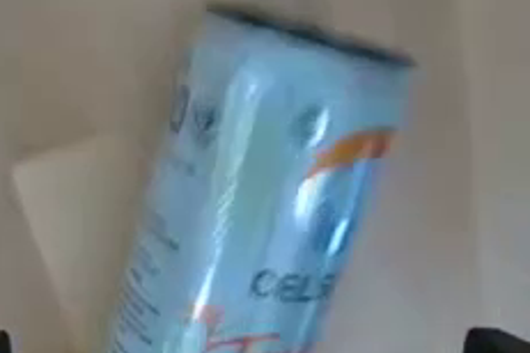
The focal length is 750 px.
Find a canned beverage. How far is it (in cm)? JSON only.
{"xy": [290, 104], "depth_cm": 17.1}
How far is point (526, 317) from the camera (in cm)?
26.0
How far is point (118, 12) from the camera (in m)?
0.198
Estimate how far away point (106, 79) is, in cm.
20.4
